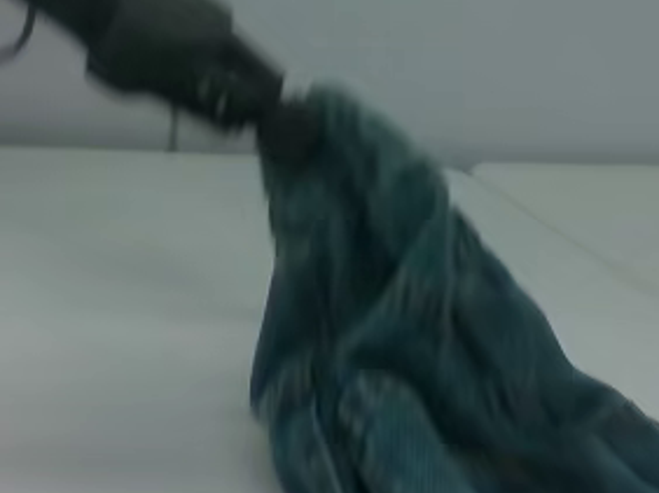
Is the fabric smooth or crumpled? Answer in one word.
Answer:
Crumpled
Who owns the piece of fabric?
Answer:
Can't tell from the photo.
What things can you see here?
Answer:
A dark gripper or robot arm, a bluish-green piece of cloth that looks like denim, and a pale surface in front of a grey background.
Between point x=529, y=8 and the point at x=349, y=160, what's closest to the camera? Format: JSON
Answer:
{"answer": "point at x=349, y=160"}
